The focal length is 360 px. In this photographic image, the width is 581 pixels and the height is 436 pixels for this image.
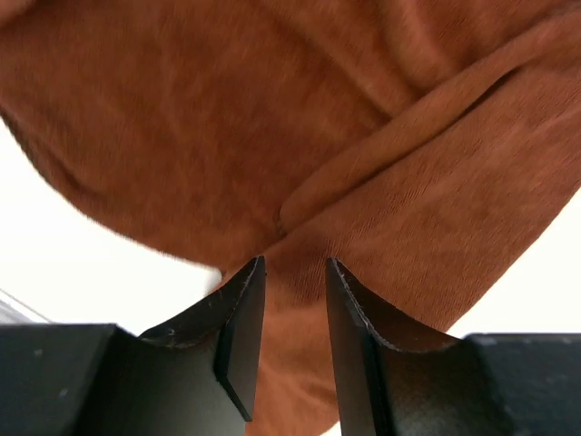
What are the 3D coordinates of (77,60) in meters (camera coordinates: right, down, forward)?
(-0.104, -0.077, 0.167)

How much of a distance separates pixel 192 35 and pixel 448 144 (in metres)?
0.12

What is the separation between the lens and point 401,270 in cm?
17.7

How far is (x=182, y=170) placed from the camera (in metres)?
0.18

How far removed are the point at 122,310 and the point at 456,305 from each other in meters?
0.20

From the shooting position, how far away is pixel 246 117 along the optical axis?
16.7cm

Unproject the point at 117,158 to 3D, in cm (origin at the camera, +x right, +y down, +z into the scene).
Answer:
(-9.2, -3.3, 18.2)

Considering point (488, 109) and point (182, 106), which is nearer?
point (488, 109)

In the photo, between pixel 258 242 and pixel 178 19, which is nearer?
pixel 178 19

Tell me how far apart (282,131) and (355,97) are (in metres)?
0.04

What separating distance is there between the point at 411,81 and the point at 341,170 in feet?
0.15

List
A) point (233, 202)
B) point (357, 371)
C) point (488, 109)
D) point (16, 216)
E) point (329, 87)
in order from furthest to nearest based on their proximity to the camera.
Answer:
point (16, 216) → point (233, 202) → point (329, 87) → point (488, 109) → point (357, 371)

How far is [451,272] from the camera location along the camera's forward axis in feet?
0.57

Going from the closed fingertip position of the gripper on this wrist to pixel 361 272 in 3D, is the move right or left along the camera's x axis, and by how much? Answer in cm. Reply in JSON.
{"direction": "right", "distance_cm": 3.3}

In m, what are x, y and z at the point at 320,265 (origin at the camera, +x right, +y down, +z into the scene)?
(0.011, 0.020, 0.172)

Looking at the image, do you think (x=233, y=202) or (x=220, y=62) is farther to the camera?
(x=233, y=202)

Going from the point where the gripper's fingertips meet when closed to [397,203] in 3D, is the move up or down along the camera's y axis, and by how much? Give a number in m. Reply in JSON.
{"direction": "up", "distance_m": 0.026}

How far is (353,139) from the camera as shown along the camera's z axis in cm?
16.4

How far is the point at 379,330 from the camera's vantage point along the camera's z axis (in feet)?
0.25

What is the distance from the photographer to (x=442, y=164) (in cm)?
14.4

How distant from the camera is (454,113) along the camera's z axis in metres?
0.14

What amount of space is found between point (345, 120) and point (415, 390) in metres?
0.13

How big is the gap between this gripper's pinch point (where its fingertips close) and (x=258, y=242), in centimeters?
4.5

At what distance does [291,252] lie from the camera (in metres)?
0.17

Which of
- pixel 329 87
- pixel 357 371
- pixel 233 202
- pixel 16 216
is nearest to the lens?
pixel 357 371

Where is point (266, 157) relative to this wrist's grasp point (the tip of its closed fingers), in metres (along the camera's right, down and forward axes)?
(-0.014, -0.050, 0.023)

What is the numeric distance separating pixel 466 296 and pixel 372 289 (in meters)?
0.05
